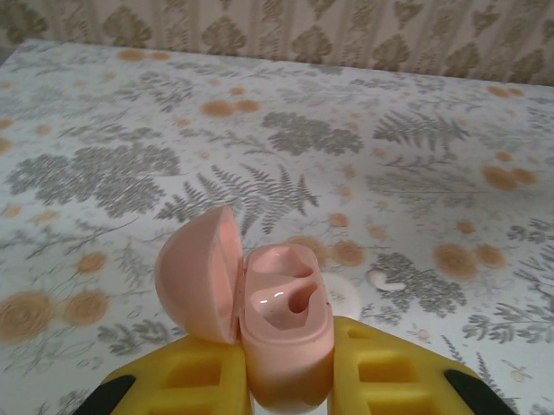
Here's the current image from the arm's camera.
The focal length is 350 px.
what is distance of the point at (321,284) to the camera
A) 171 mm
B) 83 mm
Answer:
B
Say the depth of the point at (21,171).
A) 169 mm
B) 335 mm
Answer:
B
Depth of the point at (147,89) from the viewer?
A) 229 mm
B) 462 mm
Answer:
B
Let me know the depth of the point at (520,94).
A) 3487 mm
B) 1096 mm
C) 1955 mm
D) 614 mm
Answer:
D
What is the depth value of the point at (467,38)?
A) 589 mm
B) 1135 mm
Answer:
A
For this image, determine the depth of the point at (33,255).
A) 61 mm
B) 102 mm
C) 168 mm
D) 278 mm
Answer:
D
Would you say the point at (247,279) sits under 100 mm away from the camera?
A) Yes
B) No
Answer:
A
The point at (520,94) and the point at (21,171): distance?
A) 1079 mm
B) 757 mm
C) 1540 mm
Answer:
B
